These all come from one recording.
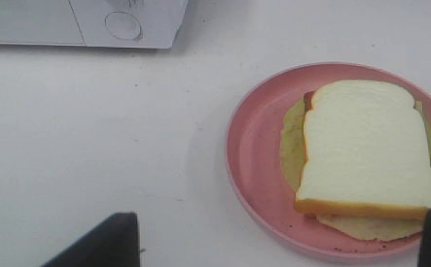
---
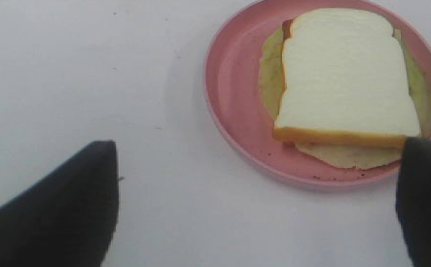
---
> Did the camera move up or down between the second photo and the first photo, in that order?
up
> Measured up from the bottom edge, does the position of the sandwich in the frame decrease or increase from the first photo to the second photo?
increase
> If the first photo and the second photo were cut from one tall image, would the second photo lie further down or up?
down
